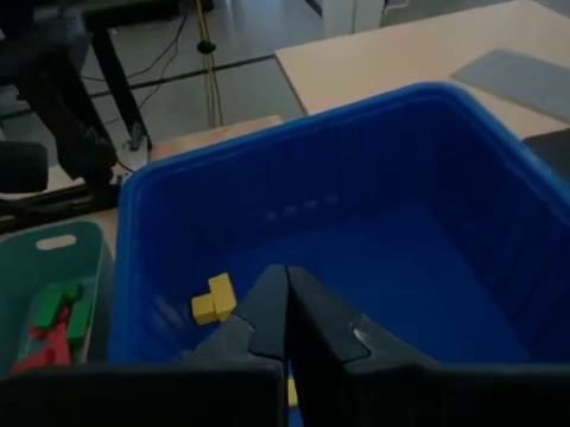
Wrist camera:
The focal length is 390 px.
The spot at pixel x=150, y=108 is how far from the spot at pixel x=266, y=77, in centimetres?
approximately 79 centimetres
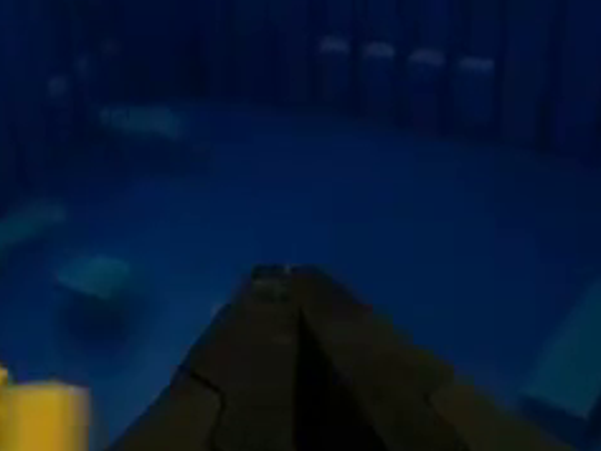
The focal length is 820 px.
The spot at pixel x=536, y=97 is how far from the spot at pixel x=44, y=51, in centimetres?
approximately 21 centimetres
